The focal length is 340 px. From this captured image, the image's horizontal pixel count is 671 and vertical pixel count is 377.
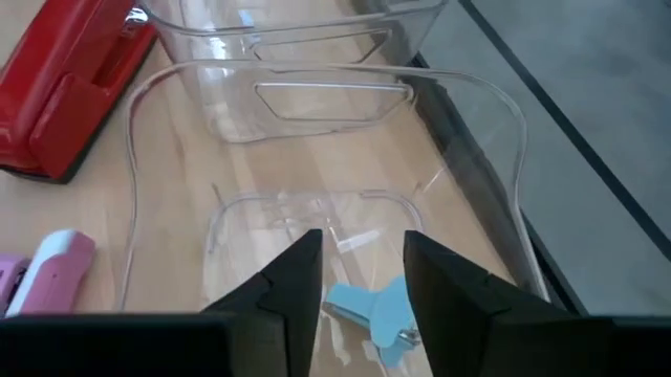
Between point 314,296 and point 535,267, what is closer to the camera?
point 314,296

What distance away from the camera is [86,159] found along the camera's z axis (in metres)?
0.226

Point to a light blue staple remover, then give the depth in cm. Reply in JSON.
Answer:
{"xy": [380, 313], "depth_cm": 16.6}

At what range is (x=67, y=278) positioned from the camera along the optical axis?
0.174m

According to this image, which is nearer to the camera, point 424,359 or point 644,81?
point 424,359

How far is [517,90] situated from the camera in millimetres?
1473

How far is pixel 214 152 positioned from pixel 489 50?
1683 millimetres

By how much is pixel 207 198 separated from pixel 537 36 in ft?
6.452

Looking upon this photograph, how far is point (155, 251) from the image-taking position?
206 millimetres

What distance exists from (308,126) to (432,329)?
0.661ft

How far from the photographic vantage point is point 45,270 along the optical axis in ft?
0.549

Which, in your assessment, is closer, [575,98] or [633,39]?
[575,98]

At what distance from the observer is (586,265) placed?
1.117 m

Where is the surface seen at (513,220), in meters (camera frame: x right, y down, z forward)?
(0.126, 0.023, 0.238)

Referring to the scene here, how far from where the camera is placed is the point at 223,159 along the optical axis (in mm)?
239

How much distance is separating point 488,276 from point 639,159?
5.754 ft

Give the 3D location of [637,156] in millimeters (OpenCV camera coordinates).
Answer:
(1230, -124, 1361)

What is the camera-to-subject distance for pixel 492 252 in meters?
0.235
